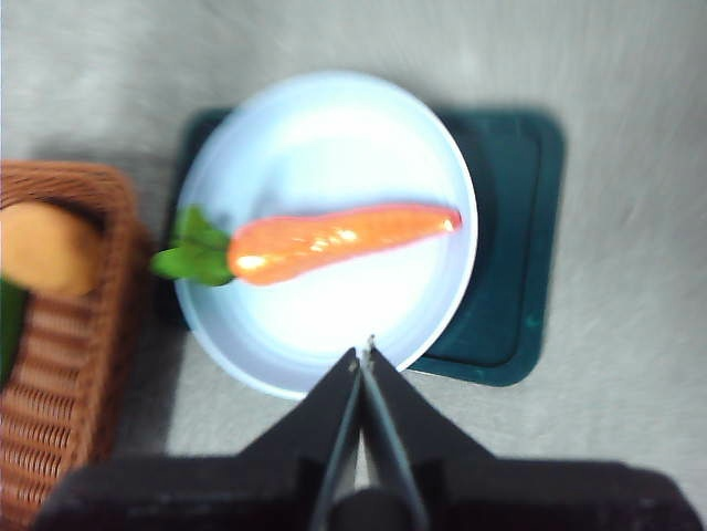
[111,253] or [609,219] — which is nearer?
[609,219]

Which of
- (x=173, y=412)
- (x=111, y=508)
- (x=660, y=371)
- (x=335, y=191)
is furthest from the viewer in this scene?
(x=173, y=412)

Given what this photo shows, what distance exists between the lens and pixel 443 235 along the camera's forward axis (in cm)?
29.3

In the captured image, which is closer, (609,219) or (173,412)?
(609,219)

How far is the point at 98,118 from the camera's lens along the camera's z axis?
1.363ft

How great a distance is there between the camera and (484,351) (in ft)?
0.935

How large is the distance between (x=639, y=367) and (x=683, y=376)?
0.021m

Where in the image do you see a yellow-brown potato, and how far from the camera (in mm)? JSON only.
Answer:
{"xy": [44, 249], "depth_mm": 317}

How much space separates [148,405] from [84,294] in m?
0.095

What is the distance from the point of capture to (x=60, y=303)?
37.9 centimetres

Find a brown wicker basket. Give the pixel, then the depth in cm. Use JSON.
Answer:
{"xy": [55, 366], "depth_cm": 37.0}

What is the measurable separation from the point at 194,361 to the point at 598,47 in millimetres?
326

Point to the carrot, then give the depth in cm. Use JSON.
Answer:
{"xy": [333, 239], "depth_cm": 28.7}

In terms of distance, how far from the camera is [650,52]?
0.280m

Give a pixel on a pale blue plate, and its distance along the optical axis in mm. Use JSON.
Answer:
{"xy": [333, 123], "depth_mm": 320}

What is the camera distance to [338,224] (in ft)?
0.939

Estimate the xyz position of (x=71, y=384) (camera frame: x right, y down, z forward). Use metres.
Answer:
(-0.211, 0.087, 0.363)

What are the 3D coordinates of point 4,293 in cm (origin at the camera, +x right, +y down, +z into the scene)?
(-25.3, 2.1, 35.4)

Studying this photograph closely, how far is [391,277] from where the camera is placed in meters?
0.304

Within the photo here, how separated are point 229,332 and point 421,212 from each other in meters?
0.146

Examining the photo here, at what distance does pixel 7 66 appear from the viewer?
1.528 ft
